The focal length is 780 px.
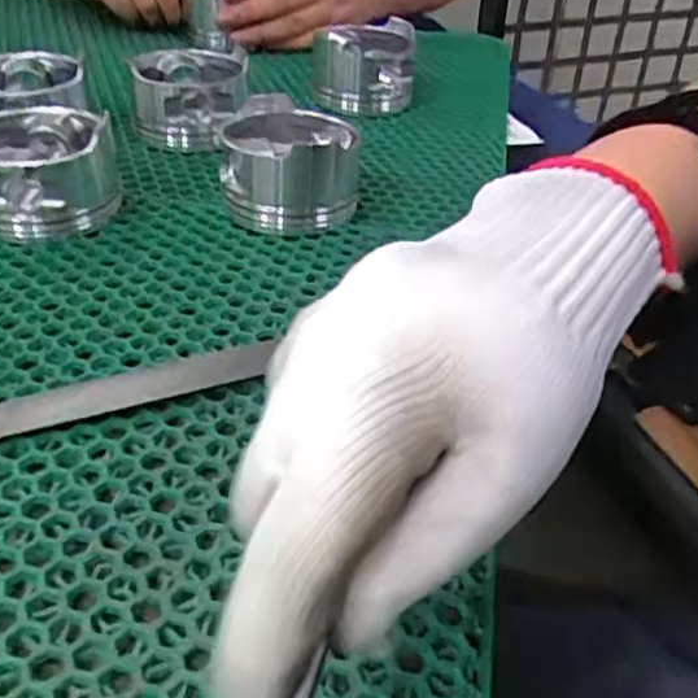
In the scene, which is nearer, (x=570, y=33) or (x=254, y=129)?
(x=254, y=129)

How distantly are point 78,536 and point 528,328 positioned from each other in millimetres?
175

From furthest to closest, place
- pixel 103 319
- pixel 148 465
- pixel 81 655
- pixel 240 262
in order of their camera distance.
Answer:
pixel 240 262 > pixel 103 319 > pixel 148 465 > pixel 81 655

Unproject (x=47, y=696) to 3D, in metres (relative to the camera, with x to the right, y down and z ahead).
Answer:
(-0.086, 0.099, 0.228)

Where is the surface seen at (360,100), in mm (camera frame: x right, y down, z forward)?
(8, -182, 571)

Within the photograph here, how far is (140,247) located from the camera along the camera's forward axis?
1.349ft

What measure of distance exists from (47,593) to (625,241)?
20.5cm

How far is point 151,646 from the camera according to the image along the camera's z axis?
242 mm

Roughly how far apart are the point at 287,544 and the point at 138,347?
0.209 meters

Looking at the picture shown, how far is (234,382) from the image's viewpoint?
0.330m

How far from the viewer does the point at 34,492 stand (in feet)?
0.933

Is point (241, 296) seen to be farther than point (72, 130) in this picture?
No

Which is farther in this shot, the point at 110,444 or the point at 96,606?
the point at 110,444

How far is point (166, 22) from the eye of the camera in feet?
2.211

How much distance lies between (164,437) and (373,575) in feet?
0.514

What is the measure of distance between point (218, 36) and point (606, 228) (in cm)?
54.3

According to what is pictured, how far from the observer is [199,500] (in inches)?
11.26

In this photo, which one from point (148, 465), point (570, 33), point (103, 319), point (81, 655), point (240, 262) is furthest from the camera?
point (570, 33)

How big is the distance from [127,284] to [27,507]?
5.35 inches

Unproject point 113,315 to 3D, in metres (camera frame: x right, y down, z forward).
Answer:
(-0.108, -0.015, 0.365)

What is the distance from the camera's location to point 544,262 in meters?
0.192

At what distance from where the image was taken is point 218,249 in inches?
16.29

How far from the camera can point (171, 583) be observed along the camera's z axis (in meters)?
0.260
